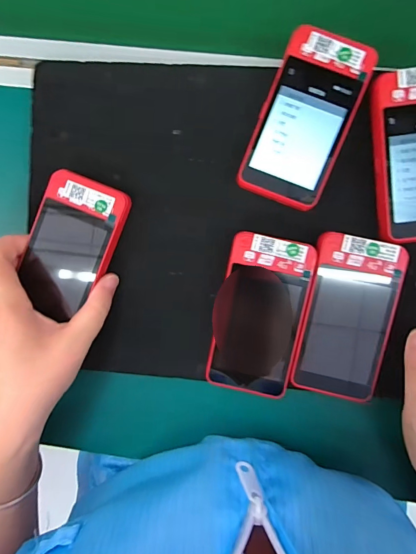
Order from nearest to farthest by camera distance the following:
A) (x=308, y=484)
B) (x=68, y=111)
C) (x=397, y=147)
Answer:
(x=308, y=484), (x=397, y=147), (x=68, y=111)

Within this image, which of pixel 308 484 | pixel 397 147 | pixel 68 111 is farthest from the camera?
pixel 68 111

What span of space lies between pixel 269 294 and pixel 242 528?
0.20 meters

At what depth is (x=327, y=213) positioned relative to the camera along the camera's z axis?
0.28m

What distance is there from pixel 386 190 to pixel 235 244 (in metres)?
0.11

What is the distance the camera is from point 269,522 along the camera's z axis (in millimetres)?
200

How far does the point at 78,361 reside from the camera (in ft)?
0.86

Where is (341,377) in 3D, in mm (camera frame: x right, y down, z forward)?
(102, 77, 286)

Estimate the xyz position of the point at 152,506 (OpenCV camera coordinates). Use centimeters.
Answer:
(-3.6, 14.7, 23.7)

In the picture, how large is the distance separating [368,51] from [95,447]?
1.224ft

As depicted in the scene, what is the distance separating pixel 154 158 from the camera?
0.28 metres

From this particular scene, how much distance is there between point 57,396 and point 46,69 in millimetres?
255

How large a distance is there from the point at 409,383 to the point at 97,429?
0.805ft

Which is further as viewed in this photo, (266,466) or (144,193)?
(144,193)

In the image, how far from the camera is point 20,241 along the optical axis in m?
0.27

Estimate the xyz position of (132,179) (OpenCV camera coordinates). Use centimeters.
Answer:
(-6.1, -7.9, 28.7)

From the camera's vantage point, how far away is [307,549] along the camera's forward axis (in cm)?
20.3

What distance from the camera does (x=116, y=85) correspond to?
28.2 cm

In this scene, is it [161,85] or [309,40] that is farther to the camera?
[161,85]

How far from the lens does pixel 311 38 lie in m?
0.25

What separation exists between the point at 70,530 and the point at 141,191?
0.24 meters

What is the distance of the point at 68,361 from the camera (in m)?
0.26
